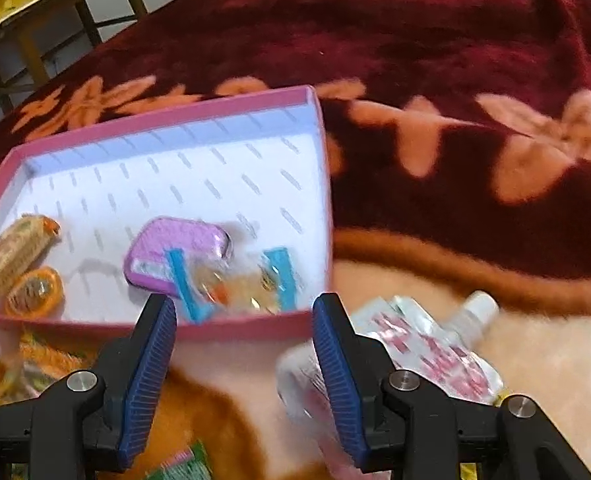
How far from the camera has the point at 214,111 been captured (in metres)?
0.29

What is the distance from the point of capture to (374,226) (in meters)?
0.23

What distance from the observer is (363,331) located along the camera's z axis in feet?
0.52

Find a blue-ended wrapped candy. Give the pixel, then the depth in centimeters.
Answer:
[239,283], 18.9 centimeters

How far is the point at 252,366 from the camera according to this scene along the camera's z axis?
19.2 centimetres

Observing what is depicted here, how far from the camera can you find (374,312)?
6.55 inches

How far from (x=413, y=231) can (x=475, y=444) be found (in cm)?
16.5

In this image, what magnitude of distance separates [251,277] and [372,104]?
0.17 meters

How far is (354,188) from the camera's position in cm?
25.2

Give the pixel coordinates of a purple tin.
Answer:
[169, 240]

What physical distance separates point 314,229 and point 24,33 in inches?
46.14

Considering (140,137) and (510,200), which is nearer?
(510,200)

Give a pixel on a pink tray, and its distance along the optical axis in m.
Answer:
(173, 122), 0.295 m

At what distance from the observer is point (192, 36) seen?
1.615ft

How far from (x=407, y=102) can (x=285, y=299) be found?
0.20 meters

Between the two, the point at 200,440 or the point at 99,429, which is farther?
the point at 200,440

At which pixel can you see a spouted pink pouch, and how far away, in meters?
(431,349), 0.153 meters

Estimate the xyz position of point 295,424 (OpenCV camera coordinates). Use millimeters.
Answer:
(2, 83, 170)

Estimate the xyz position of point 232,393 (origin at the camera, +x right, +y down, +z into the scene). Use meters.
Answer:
(-0.028, 0.074, 0.184)

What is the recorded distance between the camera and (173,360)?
198 mm

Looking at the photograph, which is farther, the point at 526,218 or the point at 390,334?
the point at 526,218
